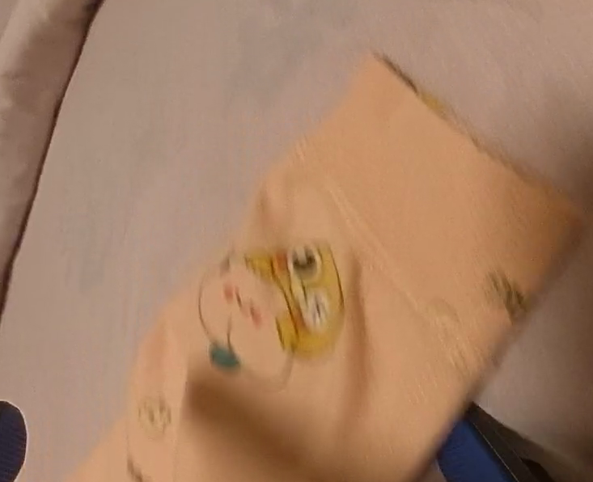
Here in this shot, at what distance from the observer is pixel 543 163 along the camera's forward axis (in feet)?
0.30

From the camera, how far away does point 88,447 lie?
0.718 feet

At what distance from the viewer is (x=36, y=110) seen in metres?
0.41

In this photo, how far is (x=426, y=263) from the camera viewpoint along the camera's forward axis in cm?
10.6

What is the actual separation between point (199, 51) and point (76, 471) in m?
0.21

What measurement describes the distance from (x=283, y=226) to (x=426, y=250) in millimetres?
47

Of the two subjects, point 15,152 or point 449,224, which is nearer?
point 449,224

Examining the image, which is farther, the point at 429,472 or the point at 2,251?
the point at 2,251

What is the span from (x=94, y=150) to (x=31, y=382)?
0.575 ft

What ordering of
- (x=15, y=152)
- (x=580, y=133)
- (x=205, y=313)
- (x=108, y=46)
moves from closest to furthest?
(x=580, y=133) → (x=205, y=313) → (x=108, y=46) → (x=15, y=152)

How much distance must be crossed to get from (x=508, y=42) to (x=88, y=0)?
1.398ft

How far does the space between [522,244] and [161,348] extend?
12.7 centimetres

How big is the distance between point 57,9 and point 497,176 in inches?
17.05

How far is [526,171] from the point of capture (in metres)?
0.09

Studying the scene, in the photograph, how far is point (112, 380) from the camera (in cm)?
21.1

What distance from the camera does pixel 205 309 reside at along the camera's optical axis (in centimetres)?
15.5

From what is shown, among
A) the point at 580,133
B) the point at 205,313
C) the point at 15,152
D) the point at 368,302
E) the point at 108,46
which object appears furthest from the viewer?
the point at 15,152

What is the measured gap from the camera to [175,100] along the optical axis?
21.8cm

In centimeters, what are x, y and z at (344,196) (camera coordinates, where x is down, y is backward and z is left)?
(-1.1, -12.8, -1.2)

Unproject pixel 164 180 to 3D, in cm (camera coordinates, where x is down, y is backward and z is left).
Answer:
(-2.6, -20.8, 5.6)

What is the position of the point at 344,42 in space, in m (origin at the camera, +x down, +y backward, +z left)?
(-0.059, -0.140, -0.015)

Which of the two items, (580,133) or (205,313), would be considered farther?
(205,313)

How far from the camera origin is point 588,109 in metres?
0.08
